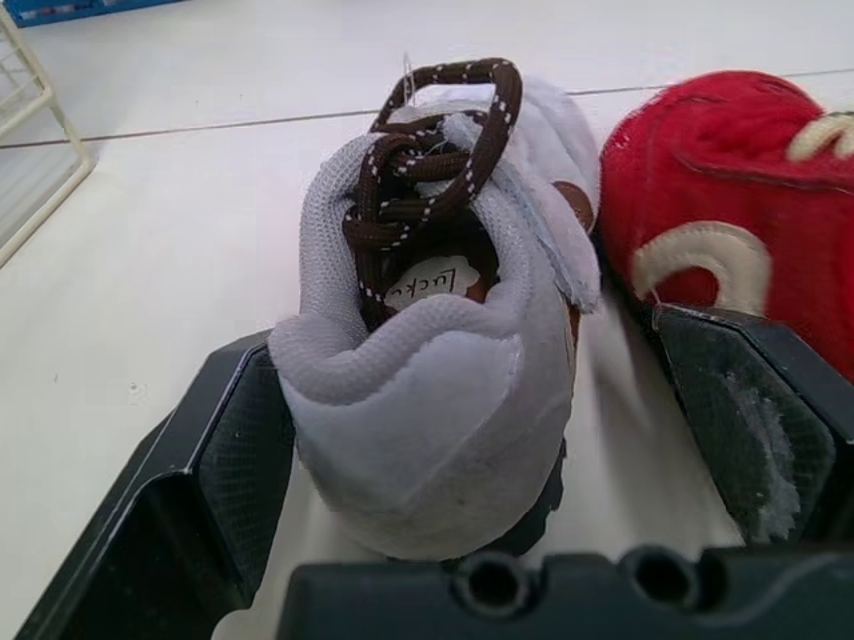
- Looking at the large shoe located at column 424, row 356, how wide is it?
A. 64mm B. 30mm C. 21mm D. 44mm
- D.
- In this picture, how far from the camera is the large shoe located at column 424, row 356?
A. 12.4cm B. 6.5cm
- B.
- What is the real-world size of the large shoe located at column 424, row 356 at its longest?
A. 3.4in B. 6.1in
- A.
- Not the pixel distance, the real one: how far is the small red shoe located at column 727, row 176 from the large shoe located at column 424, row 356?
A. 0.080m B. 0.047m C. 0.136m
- A.
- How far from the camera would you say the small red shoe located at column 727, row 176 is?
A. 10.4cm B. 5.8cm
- A.
